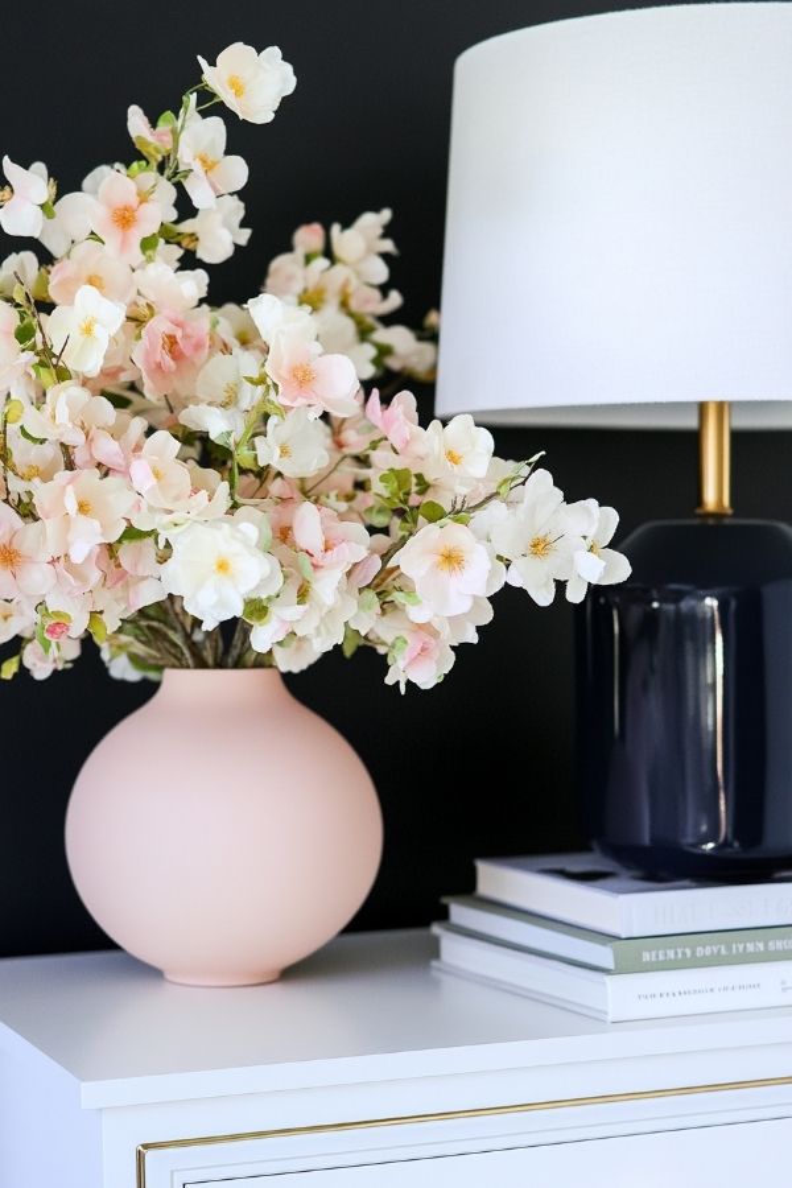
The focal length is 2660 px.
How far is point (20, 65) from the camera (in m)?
1.971
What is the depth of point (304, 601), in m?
1.625
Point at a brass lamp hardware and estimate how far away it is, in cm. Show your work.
Location: (714, 458)
Opposite edges: (714, 400), (714, 515)
Size in pixels = 515 - 400 = 115 px
Physical size ≈ 8.2 cm
Distance from the camera = focal length × physical size / size in pixels = 2660 × 8.2 / 115 = 189.7 cm
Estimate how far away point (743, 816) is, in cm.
180.3
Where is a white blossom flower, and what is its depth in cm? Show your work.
Location: (541, 537)
Opposite edges: (533, 599), (547, 471)
Size in pixels = √((547 - 533)² + (599 - 471)²) = 129 px
Physical size ≈ 7.9 cm
Distance from the camera = focal length × physical size / size in pixels = 2660 × 7.9 / 129 = 162.9 cm
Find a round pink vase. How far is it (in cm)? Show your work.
Location: (222, 830)
Opposite edges: (166, 976), (283, 683)
Size in pixels = √((283 - 166)² + (976 - 683)²) = 315 px
Physical size ≈ 20.9 cm
Distance from the camera = focal length × physical size / size in pixels = 2660 × 20.9 / 315 = 176.5 cm
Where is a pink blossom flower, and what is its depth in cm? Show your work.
Location: (124, 217)
Opposite edges: (114, 169), (135, 263)
Size in pixels = √((135 - 114)² + (263 - 169)²) = 96 px
Physical size ≈ 6.1 cm
Distance from the camera = focal length × physical size / size in pixels = 2660 × 6.1 / 96 = 169.0 cm
